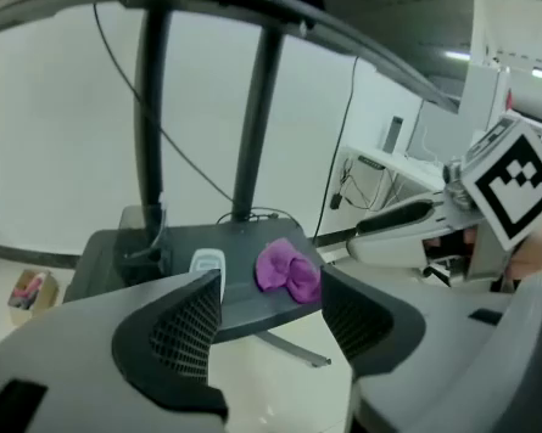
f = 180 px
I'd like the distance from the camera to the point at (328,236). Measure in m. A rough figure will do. 1.33 m
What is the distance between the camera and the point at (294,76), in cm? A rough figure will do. 59 cm
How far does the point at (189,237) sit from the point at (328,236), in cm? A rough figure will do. 112 cm
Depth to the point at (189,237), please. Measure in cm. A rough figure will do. 38 cm
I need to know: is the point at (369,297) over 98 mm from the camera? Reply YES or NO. NO
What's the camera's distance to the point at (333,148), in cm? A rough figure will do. 88 cm
